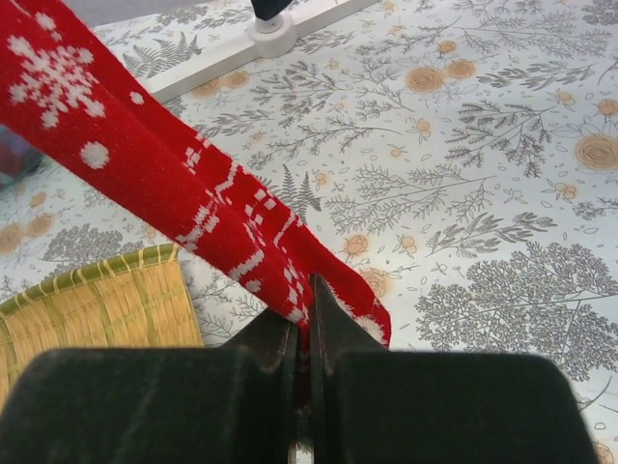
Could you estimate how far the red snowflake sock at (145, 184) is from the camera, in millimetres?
Approximately 74 millimetres
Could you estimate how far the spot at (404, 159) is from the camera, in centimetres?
Approximately 36.9 centimetres
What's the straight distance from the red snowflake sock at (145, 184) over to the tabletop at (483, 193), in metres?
Approximately 0.325 metres
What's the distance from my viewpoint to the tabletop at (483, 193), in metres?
Approximately 0.338 metres
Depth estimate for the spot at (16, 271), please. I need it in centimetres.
Approximately 39.6 centimetres
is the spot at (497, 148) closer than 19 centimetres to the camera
No
